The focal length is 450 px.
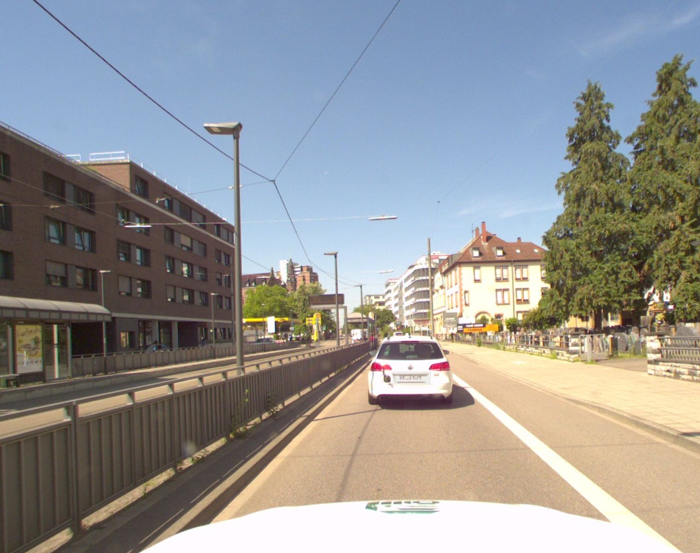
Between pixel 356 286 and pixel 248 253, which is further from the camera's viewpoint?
pixel 356 286

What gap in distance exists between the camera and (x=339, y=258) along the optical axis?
19190mm

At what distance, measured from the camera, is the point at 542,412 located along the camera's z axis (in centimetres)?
772

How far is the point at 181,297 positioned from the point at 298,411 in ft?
150

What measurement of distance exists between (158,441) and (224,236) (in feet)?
201

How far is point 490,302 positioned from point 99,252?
157 feet

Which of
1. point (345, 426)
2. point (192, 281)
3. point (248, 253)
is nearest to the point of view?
point (345, 426)

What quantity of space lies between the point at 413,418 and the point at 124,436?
482 cm

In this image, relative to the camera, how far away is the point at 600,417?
7.05m

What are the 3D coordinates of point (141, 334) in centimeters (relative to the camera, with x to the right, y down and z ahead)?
(-2137, 623, 4930)

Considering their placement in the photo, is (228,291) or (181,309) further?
(228,291)

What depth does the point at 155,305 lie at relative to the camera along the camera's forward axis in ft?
148

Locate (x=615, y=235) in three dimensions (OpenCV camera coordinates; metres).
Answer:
(15.36, -2.34, 25.15)

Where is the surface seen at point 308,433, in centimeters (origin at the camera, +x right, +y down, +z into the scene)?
(-60, 232, 667)

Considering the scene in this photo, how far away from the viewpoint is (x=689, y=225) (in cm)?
2460

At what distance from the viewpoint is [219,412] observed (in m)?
5.90

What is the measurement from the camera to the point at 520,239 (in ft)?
228

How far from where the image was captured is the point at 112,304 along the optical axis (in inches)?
1520

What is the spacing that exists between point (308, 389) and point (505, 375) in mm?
6947

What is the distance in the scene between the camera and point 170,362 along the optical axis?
27.5 meters

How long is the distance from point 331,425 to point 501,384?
21.6 feet

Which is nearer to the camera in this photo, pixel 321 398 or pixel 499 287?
pixel 321 398

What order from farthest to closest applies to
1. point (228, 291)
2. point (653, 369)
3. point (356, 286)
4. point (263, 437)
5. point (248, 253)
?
point (228, 291)
point (356, 286)
point (653, 369)
point (248, 253)
point (263, 437)
